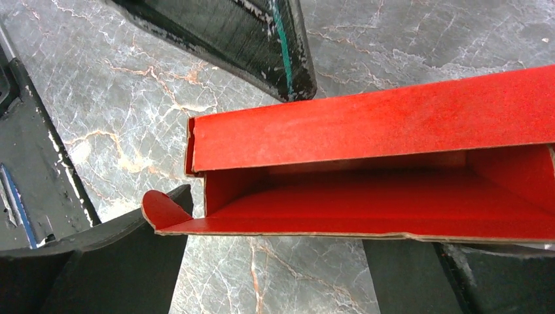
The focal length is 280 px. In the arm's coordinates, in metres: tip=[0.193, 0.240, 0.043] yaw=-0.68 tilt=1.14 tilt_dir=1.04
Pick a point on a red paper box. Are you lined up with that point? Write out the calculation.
Red paper box: pixel (415, 161)
Spot straight below the gripper: (273, 189)
Gap right in the picture: about 0.074 m
Gap up in the picture: about 0.018 m
Picture right, in the arm's axes = (cos(yaw), sin(yaw)) = (cos(-0.68), sin(-0.68)) = (0.778, -0.629)
Picture up, in the arm's axes = (-sin(yaw), cos(yaw)) = (0.629, 0.778)
Move = gap right * picture right + gap up * picture up = 0.074 * (0.778, -0.629) + 0.018 * (0.629, 0.778) = (0.069, -0.033) m
Goal = tip + move = (0.193, 0.240) + (0.069, -0.033) = (0.262, 0.207) m
Length of the move = sqrt(0.069^2 + (-0.033)^2) = 0.076 m
Lined up (within 0.02 m)? 0.076 >= 0.02, so no
